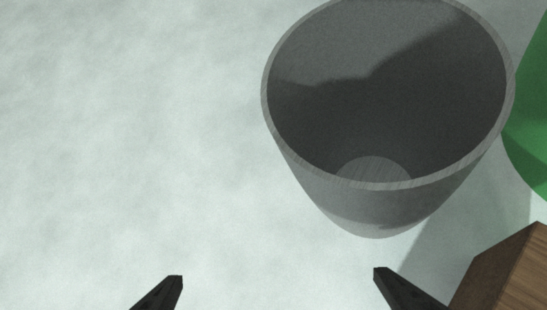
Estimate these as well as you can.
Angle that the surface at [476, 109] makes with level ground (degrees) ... 89
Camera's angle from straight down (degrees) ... 28
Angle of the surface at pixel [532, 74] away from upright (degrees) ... 2
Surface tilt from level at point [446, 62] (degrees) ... 89
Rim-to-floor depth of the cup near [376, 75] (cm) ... 15.3
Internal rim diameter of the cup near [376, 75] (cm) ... 9.3
